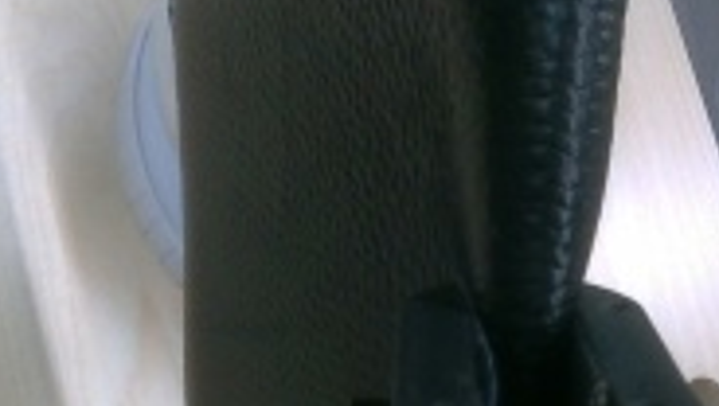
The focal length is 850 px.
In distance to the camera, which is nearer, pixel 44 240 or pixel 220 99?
pixel 220 99

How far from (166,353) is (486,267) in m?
0.194

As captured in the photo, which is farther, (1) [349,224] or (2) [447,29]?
(1) [349,224]

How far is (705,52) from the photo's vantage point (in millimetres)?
2106

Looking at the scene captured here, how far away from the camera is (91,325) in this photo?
0.258m

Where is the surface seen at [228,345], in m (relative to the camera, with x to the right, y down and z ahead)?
(-0.026, 0.029, 0.172)

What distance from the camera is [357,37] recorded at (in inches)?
4.58

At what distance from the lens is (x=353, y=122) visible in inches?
4.76

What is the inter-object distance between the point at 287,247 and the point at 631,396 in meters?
0.083

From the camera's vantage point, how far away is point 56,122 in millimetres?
273

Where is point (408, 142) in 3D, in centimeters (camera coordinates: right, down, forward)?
(0.6, -0.7, 10.7)

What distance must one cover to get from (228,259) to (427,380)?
9.6cm

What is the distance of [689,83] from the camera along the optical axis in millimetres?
453

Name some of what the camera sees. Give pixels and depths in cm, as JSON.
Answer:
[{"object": "black leather wallet", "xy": [392, 80], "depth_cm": 10.8}]

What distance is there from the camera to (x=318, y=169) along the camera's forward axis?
0.134 m

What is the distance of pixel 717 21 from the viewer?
2.180 m

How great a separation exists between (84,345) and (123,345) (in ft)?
0.037

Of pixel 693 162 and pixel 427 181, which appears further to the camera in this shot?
pixel 693 162
